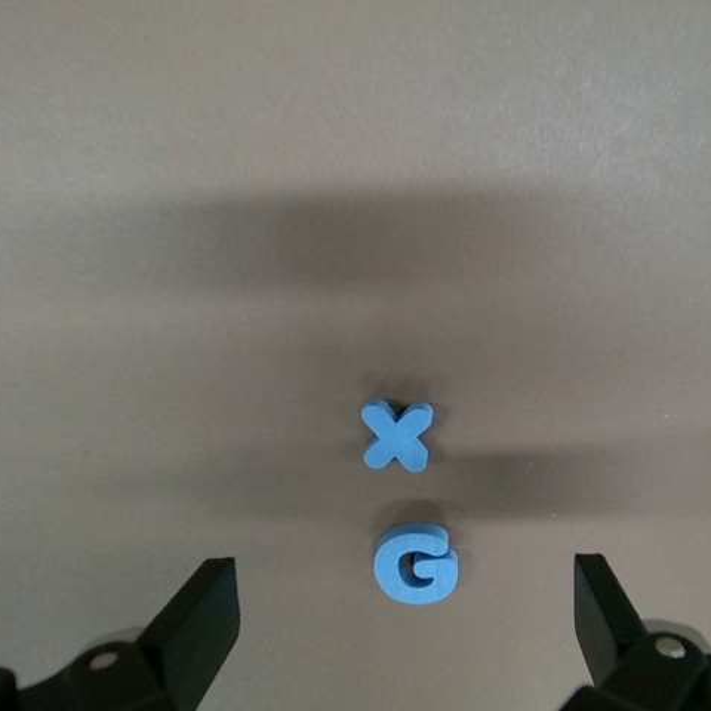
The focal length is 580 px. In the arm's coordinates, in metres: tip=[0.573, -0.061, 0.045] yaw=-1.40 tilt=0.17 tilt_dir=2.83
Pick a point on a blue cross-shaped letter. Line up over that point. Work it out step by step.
Blue cross-shaped letter: pixel (399, 443)
Where the gripper would land: (423, 484)
Offset right in the image ~ -0.008 m
Offset up in the image ~ 0.020 m
Image right, in the arm's axes = (cos(yaw), sin(yaw)) = (cos(-1.40), sin(-1.40)) = (0.170, -0.985)
Image up, in the arm's axes = (-sin(yaw), cos(yaw)) = (0.985, 0.170)
Move = offset right * image right + offset up * image up = -0.008 * (0.170, -0.985) + 0.020 * (0.985, 0.170) = (0.018, 0.011) m
Goal = tip + move = (0.573, -0.061) + (0.018, 0.011) = (0.591, -0.050) m
Distance to move = sqrt(0.018**2 + 0.011**2) = 0.021 m
Already lined up (within 0.02 m)? 0.021 >= 0.02, so no
